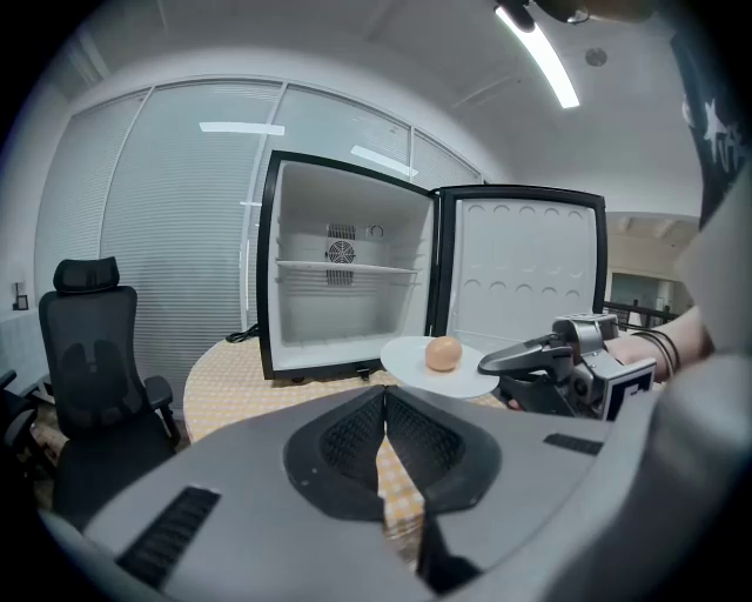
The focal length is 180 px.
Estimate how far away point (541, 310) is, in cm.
30.9
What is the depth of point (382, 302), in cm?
64.1
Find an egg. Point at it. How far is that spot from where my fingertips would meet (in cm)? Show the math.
Where the fingertips would meet: at (389, 381), depth ≈ 11.0 cm
Egg: at (442, 352), depth ≈ 21.0 cm
Forward = object depth - fingertip depth = 21.0 - 11.0 = 10.0 cm
Right of the fingertips ≈ 7.3 cm
Down from the fingertips ≈ 1.2 cm
Total distance = sqrt(forward^2 + right^2 + down^2) = sqrt(10.0^2 + 7.3^2 + 1.2^2) = 12.4 cm
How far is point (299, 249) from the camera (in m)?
0.499
